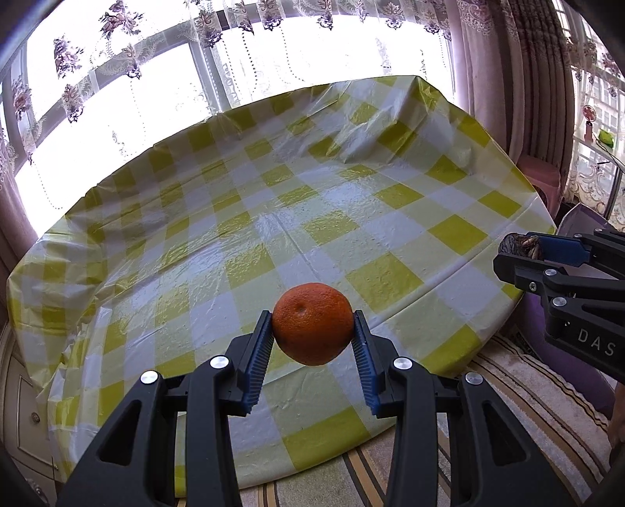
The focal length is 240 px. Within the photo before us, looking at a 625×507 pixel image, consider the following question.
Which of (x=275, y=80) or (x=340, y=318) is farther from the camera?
(x=275, y=80)

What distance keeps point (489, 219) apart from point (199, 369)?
1.082 feet

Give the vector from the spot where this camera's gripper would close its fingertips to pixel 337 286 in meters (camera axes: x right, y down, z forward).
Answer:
(0.023, -0.009, 0.100)

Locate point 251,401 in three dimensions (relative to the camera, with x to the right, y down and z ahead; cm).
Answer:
(-2.1, 4.9, 7.1)

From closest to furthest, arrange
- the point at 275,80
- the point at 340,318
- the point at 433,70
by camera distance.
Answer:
the point at 340,318
the point at 275,80
the point at 433,70

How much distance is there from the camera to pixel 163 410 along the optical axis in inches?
2.24

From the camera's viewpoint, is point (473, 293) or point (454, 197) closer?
point (473, 293)

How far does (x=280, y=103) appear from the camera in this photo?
529mm

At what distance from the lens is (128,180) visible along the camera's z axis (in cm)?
44.2

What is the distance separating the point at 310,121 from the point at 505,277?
528mm

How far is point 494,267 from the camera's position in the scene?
4.86 inches

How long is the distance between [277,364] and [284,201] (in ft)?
0.879

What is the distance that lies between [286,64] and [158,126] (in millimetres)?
391

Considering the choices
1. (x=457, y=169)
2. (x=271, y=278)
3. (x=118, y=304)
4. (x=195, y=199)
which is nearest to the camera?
(x=271, y=278)

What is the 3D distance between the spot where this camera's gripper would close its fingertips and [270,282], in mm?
132

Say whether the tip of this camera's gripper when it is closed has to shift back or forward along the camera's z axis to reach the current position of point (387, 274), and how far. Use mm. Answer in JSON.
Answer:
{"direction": "forward", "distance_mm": 96}

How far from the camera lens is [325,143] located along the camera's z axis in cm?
47.2

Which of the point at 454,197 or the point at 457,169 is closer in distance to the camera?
the point at 454,197

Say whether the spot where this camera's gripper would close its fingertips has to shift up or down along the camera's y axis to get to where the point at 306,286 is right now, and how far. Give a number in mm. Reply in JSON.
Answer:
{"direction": "up", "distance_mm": 21}

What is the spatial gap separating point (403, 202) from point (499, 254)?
205 millimetres

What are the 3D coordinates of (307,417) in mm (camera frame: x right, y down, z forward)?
(-5, 114, 146)

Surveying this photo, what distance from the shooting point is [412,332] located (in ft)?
0.578

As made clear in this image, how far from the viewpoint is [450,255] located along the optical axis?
0.223 meters

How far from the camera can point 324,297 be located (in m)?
0.113

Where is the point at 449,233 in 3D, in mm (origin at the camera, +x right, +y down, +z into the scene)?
(156, -30, 247)

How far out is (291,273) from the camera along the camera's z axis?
10.10 inches

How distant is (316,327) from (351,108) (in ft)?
1.684
